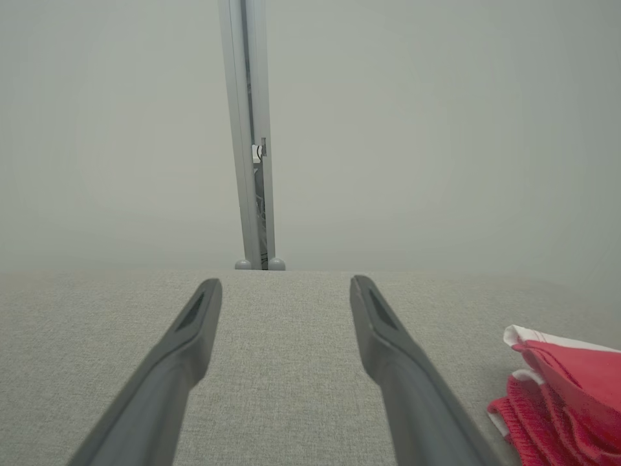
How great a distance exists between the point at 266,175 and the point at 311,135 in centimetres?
11.8

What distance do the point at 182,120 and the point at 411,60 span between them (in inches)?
16.65

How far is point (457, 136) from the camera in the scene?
2.036ft

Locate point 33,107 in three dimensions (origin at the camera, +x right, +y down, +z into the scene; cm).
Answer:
(-54.7, -25.0, 58.7)

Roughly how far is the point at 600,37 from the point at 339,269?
1.966 feet

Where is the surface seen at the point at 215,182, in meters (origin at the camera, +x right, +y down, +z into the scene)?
(-0.198, -0.105, 0.652)

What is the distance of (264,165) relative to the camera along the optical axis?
2.127ft

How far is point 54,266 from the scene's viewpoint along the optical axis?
720mm

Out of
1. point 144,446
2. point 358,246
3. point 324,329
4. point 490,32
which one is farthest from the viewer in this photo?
point 358,246

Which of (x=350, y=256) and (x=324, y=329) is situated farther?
(x=350, y=256)

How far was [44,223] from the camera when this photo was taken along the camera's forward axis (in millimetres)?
679

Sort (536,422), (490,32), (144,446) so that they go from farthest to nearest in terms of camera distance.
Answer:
(490,32) → (536,422) → (144,446)

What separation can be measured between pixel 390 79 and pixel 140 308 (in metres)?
0.541

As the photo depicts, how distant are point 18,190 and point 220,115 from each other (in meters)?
0.498

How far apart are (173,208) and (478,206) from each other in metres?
0.632

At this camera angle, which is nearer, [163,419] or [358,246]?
[163,419]

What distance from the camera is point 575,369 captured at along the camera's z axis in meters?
0.179

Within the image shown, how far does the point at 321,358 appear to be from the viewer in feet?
0.849

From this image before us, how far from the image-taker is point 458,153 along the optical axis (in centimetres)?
63.2

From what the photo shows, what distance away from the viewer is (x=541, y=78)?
0.583 metres

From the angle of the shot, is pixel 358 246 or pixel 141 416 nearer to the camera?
pixel 141 416

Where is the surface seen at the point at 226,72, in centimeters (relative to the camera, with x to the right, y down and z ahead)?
(-15.1, -28.6, 57.9)

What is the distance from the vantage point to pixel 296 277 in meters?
0.398
